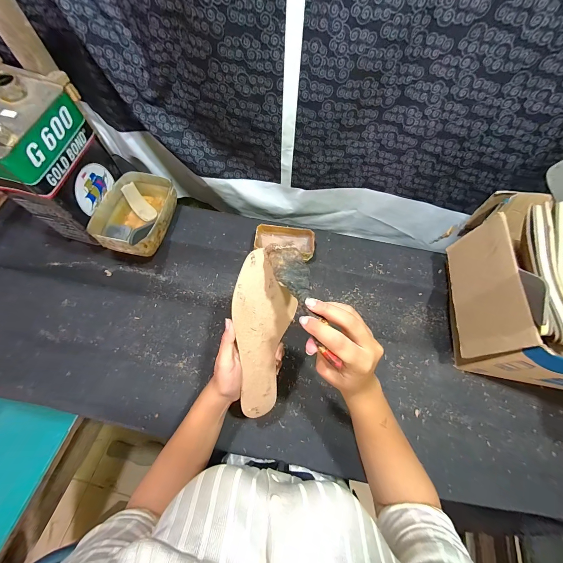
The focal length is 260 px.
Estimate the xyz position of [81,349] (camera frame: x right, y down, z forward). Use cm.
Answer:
(-36.8, 12.6, 47.6)

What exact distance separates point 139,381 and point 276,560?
356mm

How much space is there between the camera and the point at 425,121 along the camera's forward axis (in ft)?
1.778

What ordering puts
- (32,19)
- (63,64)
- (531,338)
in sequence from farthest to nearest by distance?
1. (63,64)
2. (32,19)
3. (531,338)

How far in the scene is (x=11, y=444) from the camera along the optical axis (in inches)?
24.42

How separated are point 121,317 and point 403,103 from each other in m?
0.706

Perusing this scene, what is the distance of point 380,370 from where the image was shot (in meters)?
0.482

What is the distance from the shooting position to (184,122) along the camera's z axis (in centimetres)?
62.9

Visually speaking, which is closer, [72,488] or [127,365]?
[127,365]

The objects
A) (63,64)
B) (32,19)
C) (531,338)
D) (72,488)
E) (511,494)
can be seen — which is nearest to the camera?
(531,338)

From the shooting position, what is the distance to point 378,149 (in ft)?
2.023

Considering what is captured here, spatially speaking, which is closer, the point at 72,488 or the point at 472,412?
the point at 472,412

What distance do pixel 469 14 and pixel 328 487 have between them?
2.248ft

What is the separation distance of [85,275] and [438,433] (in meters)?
0.740

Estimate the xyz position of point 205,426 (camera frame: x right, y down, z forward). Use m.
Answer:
(-0.100, 0.192, 0.341)

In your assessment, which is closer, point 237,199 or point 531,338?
point 531,338

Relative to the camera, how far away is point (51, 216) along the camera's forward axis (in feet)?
1.597

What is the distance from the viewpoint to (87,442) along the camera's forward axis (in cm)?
94.5

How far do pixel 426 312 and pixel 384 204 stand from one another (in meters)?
0.349

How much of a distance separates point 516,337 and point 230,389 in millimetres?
399

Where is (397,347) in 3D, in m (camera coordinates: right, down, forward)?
(0.225, 0.129, 0.500)

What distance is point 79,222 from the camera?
1.603ft

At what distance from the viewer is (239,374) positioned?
334 millimetres
